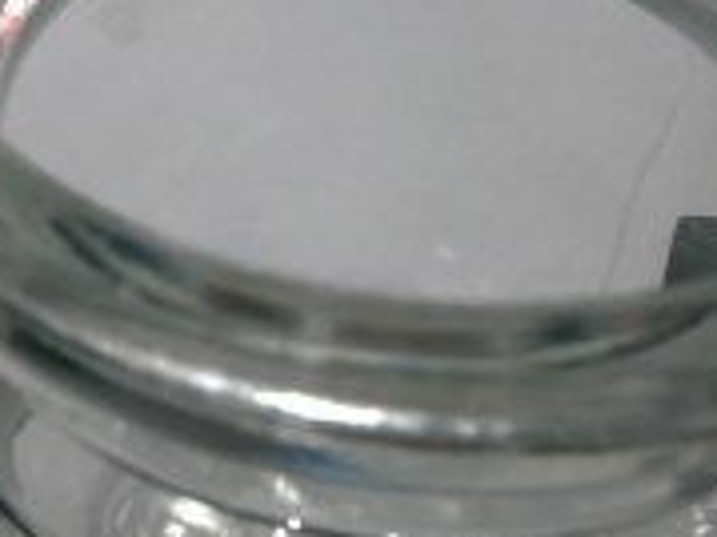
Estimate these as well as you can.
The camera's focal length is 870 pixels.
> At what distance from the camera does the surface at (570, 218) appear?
18.0 centimetres
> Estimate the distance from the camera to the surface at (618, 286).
17.1 centimetres
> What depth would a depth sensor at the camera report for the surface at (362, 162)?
18.5 centimetres
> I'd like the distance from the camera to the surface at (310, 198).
17.8 centimetres
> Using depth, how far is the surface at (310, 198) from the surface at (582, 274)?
5.5 centimetres
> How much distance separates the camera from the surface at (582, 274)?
17.1 centimetres
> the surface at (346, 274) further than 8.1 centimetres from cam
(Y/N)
Y
